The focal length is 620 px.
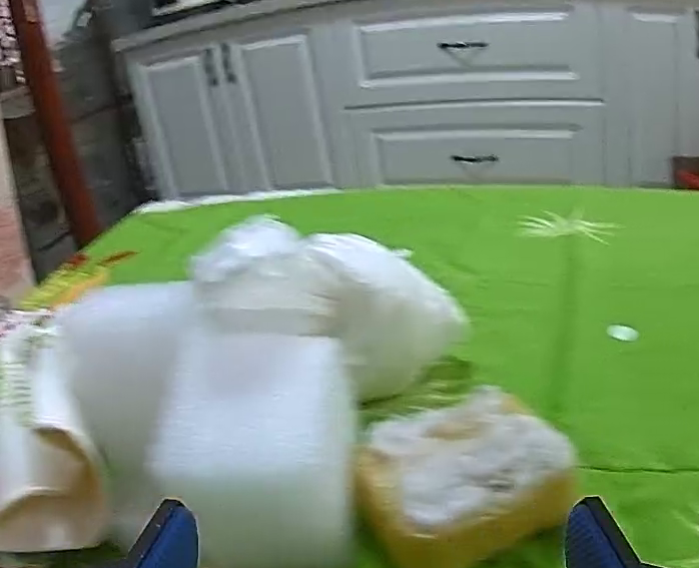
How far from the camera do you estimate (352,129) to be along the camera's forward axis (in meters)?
1.796

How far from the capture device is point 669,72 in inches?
54.37

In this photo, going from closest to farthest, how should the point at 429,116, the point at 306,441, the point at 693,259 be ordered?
the point at 306,441
the point at 693,259
the point at 429,116

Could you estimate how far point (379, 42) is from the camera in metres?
1.637

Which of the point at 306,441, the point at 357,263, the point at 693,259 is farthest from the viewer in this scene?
the point at 693,259

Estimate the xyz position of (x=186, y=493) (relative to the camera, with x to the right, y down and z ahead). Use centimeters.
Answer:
(-4.6, 5.8, 16.2)

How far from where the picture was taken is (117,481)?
0.673 feet

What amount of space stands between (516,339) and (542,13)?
4.679ft

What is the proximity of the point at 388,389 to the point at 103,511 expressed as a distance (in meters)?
0.122

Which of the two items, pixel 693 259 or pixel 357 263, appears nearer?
pixel 357 263

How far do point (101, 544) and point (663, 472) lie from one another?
0.218m

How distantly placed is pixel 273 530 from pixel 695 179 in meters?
1.490

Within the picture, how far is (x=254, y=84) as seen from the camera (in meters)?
1.828

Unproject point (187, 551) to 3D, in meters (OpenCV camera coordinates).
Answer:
(-0.031, 0.050, 0.107)

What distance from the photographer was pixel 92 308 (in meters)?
0.215

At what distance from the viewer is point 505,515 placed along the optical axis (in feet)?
0.556

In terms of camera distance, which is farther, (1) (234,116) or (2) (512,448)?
(1) (234,116)

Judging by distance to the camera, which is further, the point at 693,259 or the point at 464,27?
the point at 464,27

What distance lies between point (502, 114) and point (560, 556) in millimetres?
1578

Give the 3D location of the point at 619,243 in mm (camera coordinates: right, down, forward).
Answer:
(168, -28, 362)

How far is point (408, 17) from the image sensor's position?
5.172 ft

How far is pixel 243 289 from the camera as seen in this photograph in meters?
0.194
